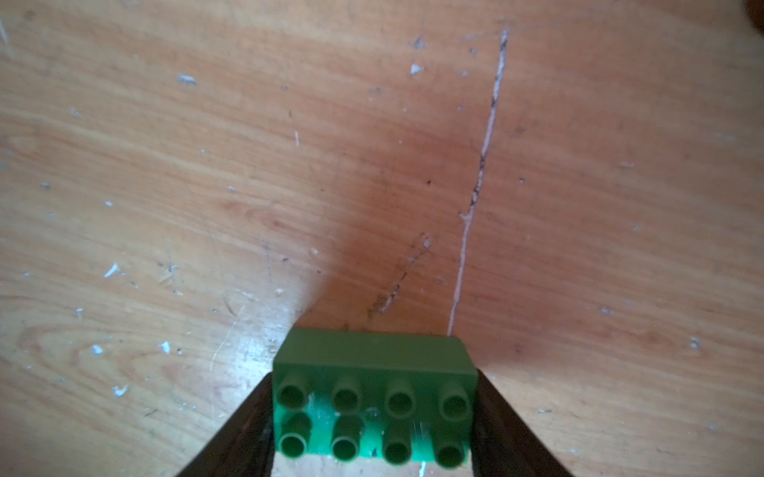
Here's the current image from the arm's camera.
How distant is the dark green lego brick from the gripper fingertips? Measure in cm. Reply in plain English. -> Right now, the dark green lego brick is 1.7 centimetres from the gripper tips.
